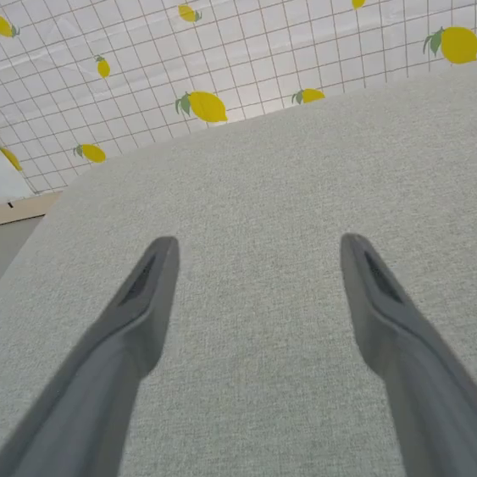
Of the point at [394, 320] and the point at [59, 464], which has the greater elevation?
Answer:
The point at [59, 464].
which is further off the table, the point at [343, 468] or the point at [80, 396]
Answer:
The point at [80, 396].
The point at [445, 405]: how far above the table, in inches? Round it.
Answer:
6 inches.
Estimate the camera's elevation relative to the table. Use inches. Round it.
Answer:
8 inches.
